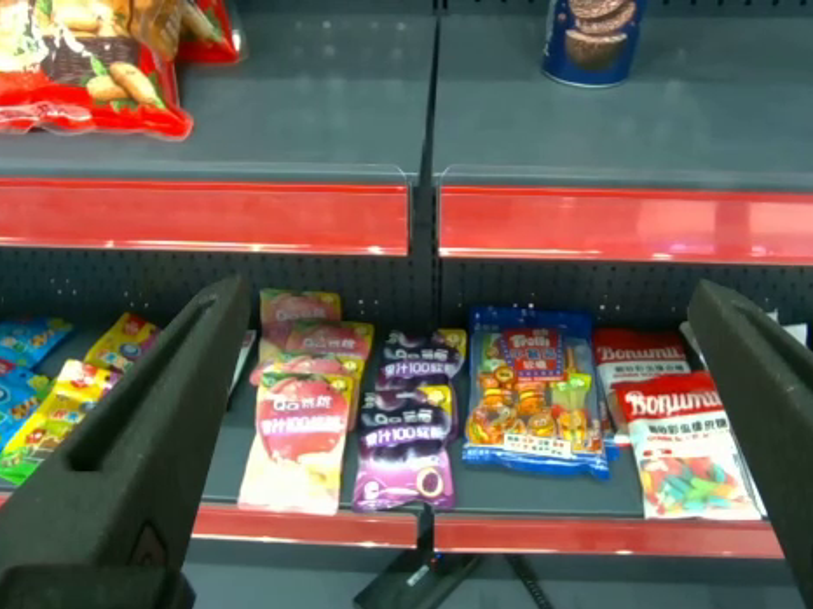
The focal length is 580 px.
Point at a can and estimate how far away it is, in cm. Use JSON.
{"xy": [595, 41], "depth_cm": 39.3}
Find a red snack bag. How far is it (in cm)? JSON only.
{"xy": [53, 63], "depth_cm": 35.4}
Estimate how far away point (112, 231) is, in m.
0.341
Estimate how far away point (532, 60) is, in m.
0.451
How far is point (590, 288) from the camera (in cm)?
75.1
